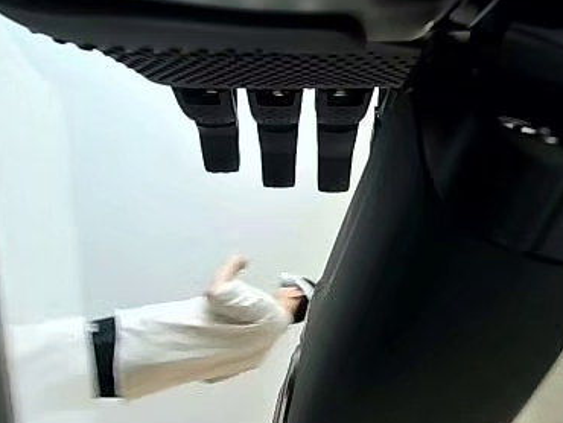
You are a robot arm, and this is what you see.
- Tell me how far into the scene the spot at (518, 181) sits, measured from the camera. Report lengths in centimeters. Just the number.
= 6
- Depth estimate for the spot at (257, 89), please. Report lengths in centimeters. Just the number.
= 10
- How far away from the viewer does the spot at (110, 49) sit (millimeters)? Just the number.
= 73
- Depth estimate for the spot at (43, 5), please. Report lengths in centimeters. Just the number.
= 6
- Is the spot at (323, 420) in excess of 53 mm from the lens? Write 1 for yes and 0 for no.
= 1
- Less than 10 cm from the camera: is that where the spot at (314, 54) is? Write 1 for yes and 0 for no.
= 1
